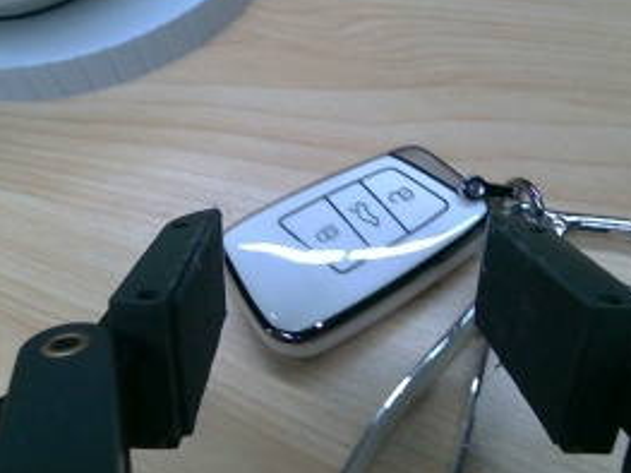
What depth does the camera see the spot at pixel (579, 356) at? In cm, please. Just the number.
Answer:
7.2
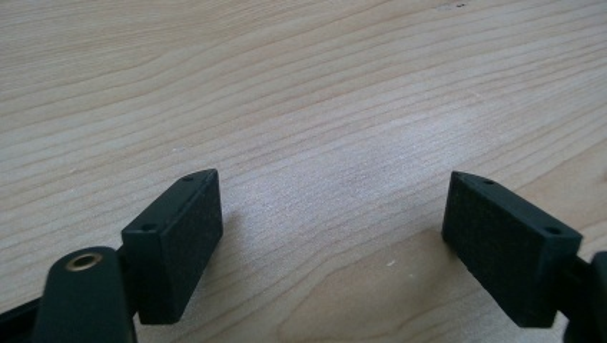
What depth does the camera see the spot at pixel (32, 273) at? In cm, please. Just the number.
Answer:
9.3
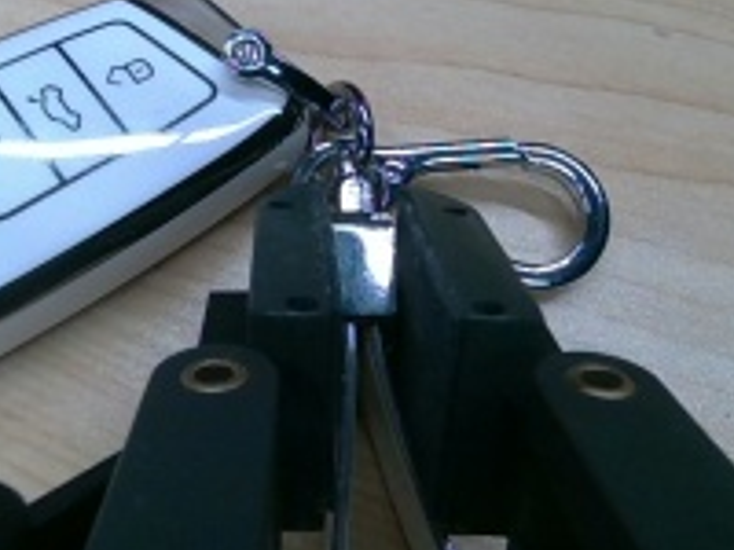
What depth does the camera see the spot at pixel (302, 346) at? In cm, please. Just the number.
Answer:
7.8
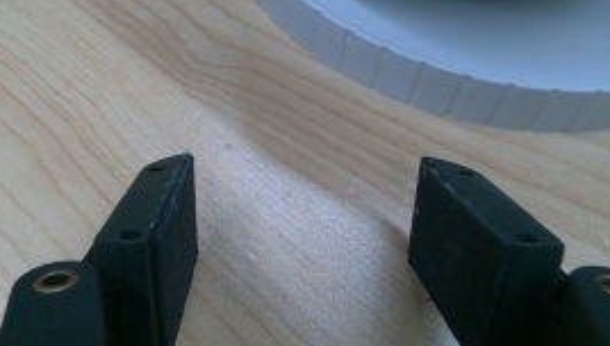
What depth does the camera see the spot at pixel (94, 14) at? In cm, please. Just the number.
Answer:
14.1
